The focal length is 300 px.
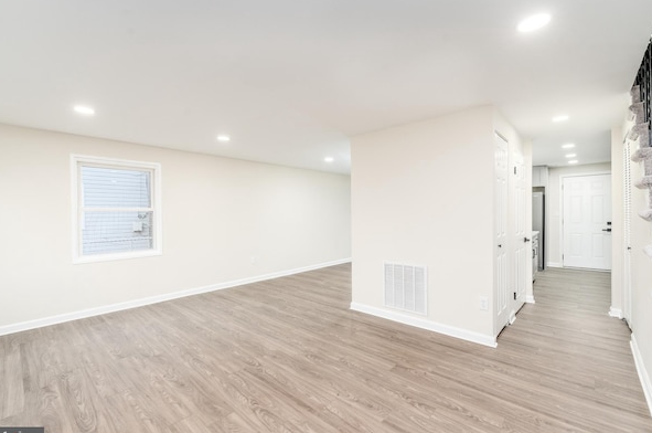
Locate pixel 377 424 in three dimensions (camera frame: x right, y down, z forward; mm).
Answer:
(335, 1347, 1936)

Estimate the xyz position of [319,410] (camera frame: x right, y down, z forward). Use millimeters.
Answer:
(-47, 1349, 2076)

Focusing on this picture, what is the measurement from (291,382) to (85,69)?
289 centimetres

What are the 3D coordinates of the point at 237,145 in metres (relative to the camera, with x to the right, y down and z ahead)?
(-1.39, -1.12, 4.69)

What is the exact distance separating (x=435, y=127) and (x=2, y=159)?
5.01 m

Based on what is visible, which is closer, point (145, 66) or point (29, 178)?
point (145, 66)

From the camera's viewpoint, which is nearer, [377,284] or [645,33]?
[645,33]

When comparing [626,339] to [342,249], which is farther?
[342,249]

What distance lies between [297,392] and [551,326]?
314 cm

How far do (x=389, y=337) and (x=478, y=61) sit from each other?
2696mm

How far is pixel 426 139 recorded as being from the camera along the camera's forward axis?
3.46m

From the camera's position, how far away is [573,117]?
3443 millimetres

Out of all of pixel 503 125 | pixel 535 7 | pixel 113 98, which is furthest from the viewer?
pixel 503 125

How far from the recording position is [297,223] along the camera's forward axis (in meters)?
7.02

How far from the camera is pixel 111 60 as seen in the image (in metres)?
2.10

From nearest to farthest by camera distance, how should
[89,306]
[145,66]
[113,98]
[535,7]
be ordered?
[535,7] → [145,66] → [113,98] → [89,306]

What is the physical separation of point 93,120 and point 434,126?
12.8 feet

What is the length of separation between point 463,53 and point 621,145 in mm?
3261

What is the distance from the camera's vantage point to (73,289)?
3.92m

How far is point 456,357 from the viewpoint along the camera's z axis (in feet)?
9.23

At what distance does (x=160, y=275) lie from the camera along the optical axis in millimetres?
4741

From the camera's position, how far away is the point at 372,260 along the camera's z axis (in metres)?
4.02

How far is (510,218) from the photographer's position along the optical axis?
3661 millimetres
